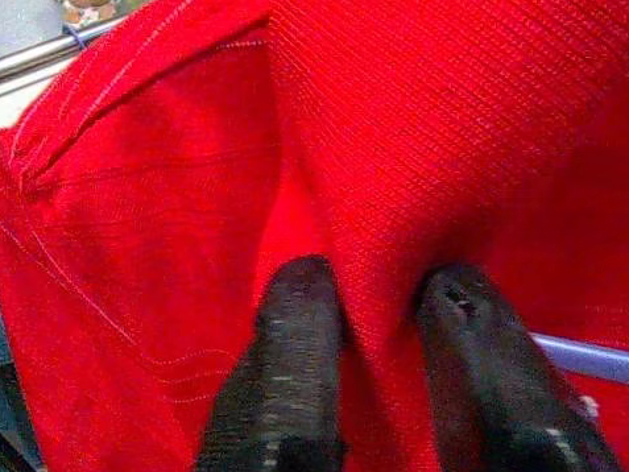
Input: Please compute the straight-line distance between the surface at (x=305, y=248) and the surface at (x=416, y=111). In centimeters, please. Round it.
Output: Approximately 4 centimeters.
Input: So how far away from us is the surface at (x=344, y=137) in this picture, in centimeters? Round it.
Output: Estimated at 8 centimeters.
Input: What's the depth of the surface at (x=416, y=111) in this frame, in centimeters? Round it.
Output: Maybe 8 centimeters.
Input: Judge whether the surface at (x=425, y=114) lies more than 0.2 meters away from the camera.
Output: No.
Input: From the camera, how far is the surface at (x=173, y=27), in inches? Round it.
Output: 4 inches.
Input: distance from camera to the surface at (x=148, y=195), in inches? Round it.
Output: Its depth is about 5 inches.
